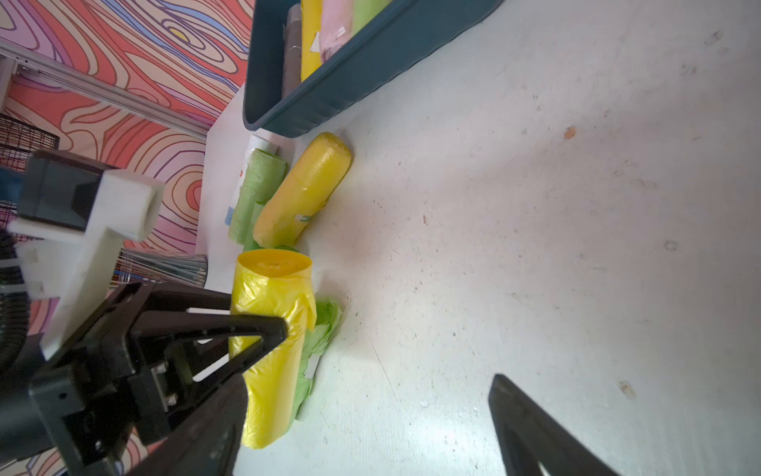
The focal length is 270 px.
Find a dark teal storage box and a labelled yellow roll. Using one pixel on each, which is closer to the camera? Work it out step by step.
Dark teal storage box: pixel (416, 25), depth ~ 20.2 cm
Labelled yellow roll: pixel (305, 190), depth ~ 30.4 cm
Depths: 20.2 < 30.4
Closer: dark teal storage box
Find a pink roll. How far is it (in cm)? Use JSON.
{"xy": [334, 30], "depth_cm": 27.6}
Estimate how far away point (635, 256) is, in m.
0.141
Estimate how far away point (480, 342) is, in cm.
18.8
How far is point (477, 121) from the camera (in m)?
0.210
